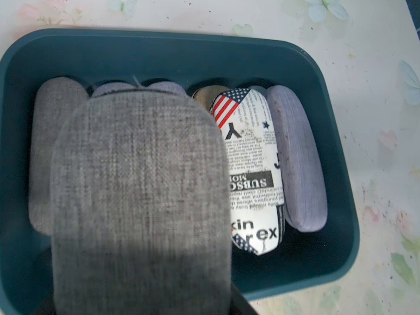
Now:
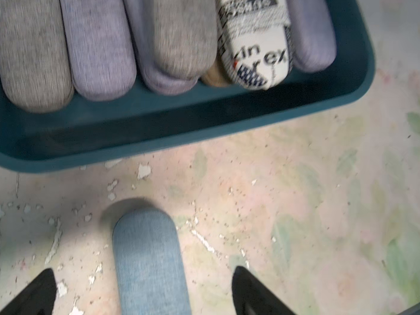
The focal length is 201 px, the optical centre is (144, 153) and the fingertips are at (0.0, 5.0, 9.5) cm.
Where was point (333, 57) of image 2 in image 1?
[324, 223]
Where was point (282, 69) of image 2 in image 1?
[273, 243]
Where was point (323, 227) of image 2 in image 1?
out of view
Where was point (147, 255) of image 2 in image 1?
out of view
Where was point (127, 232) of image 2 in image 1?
out of view
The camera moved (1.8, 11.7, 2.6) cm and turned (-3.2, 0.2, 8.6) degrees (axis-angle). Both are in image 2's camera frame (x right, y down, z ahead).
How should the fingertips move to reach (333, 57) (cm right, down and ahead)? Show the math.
Match in image 1: (324, 223)
Lens distortion: small, but non-square pixels can throw off triangulation
Estimated depth ≈ 19.4 cm
Right of the camera ≈ 18.3 cm
Down from the camera ≈ -8.7 cm
Offset = (right, down, depth) − fingertips = (18.3, -8.7, 19.4) − (0.0, 5.0, 9.5) = (18.3, -13.7, 9.9) cm
Between the fingers? no
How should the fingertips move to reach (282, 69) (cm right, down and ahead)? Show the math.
Match in image 1: (273, 243)
Lens distortion: small, but non-square pixels can throw off triangulation
Estimated depth ≈ 17.2 cm
Right of the camera ≈ 11.9 cm
Down from the camera ≈ -6.8 cm
Offset = (right, down, depth) − fingertips = (11.9, -6.8, 17.2) − (0.0, 5.0, 9.5) = (11.9, -11.8, 7.7) cm
Between the fingers? no
